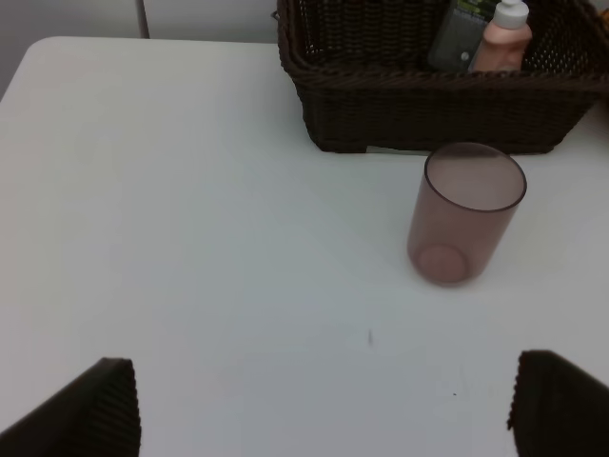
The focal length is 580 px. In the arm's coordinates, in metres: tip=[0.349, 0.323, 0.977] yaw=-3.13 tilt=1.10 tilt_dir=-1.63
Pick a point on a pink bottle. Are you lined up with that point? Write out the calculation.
Pink bottle: at (508, 35)
Spot straight below the gripper: below the picture
Gap right in the picture ≈ 0.188 m
Gap up in the picture ≈ 0.384 m
Picture right, in the arm's axes = (cos(yaw), sin(yaw)) = (cos(-3.13), sin(-3.13)) = (-1.000, -0.012)
Picture up, in the arm's axes = (-sin(yaw), cos(yaw)) = (0.012, -1.000)
Move = gap right · picture right + gap up · picture up = 0.188 · (-1.000, -0.012) + 0.384 · (0.012, -1.000) = (-0.183, -0.386) m
Target = tip + move = (0.349, 0.323) + (-0.183, -0.386) = (0.166, -0.063) m
Distance to move = √((-0.183)² + (-0.386)²) = 0.427 m
Lined up (within 0.02 m)? 0.427 ≥ 0.02, so no
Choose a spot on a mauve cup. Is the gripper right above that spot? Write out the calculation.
Mauve cup: at (472, 190)
Spot straight below the gripper: below the picture
Gap right in the picture ≈ 0.143 m
Gap up in the picture ≈ 0.237 m
Picture right, in the arm's axes = (cos(yaw), sin(yaw)) = (cos(-3.13), sin(-3.13)) = (-1.000, -0.012)
Picture up, in the arm's axes = (-sin(yaw), cos(yaw)) = (0.012, -1.000)
Move = gap right · picture right + gap up · picture up = 0.143 · (-1.000, -0.012) + 0.237 · (0.012, -1.000) = (-0.140, -0.239) m
Target = tip + move = (0.349, 0.323) + (-0.140, -0.239) = (0.209, 0.084) m
Distance to move = √((-0.140)² + (-0.239)²) = 0.277 m
Lined up (within 0.02 m)? 0.277 ≥ 0.02, so no
